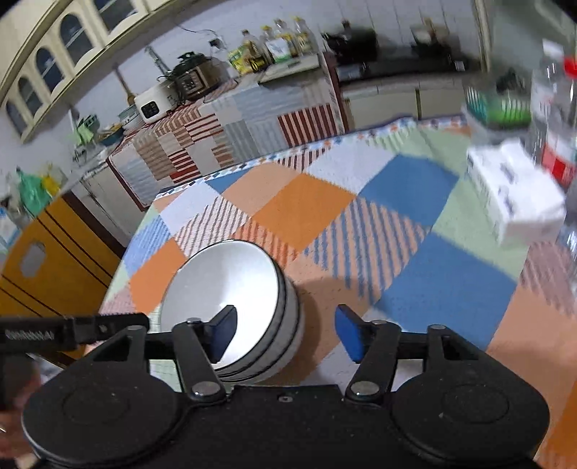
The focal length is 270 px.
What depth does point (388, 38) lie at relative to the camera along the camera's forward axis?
42.14 inches

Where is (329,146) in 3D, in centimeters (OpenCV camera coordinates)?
(8.6, -19.7, 48.3)

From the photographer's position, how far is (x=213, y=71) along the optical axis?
1263 mm

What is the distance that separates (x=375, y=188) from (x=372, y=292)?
16.9 centimetres

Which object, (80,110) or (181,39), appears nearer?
(181,39)

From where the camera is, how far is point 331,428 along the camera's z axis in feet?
0.150

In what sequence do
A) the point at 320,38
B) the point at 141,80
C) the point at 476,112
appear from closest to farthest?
1. the point at 476,112
2. the point at 320,38
3. the point at 141,80

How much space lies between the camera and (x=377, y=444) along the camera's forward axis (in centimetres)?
4.0

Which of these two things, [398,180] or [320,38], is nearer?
[398,180]

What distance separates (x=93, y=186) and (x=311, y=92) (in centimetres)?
154.4

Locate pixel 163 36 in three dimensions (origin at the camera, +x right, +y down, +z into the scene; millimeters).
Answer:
(-728, -1282, 1107)

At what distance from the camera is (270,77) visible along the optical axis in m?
0.985

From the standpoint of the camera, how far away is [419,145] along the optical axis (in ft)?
1.281

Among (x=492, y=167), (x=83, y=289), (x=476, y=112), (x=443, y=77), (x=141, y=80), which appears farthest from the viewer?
(x=141, y=80)

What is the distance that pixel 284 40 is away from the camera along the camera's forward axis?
1.110m

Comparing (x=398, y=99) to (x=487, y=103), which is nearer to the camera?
(x=487, y=103)

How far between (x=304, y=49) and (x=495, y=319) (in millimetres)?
1512

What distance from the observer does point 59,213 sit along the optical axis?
49.9cm

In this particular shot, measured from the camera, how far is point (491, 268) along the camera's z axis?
0.746 feet

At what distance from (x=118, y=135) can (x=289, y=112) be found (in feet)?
3.968

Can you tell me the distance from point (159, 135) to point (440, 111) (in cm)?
142.0

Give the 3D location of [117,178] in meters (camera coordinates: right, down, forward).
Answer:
(-1.069, -0.457, 1.435)

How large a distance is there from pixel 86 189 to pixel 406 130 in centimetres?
198.7
